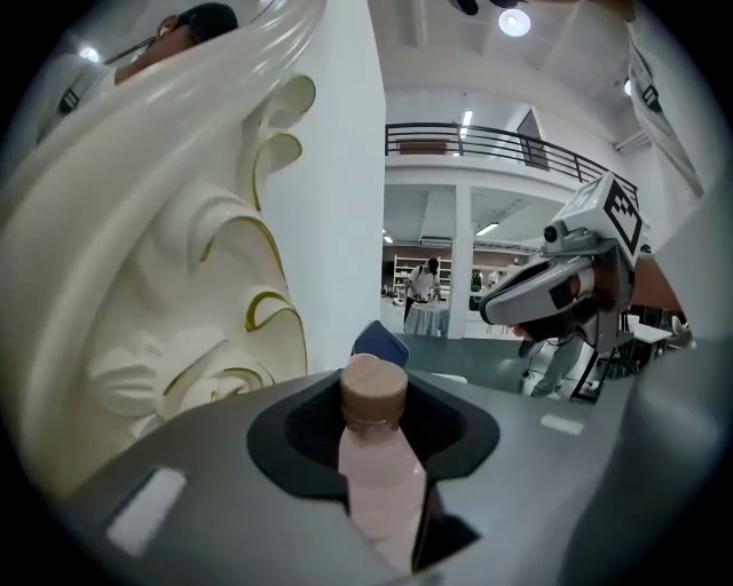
**Is the point at (220, 199) further back in the scene than the point at (455, 308)? Format: JSON**
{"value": false}

**distance camera the point at (266, 331)
Use centimeters. No need to be exact. Format: JSON**
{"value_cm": 10}

**Of the point at (399, 166) and the point at (296, 361), is the latter farther from the camera? Format: JSON**
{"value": false}

**what is the distance from camera to the point at (495, 197) minus the distance to the point at (217, 290)
Use centimeters. No need to be exact. Format: JSON**
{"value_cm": 220}

**how far is the point at (455, 308) from the point at (495, 197) in real life
Use centimeters. No need to be exact. Format: JSON**
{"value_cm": 200}

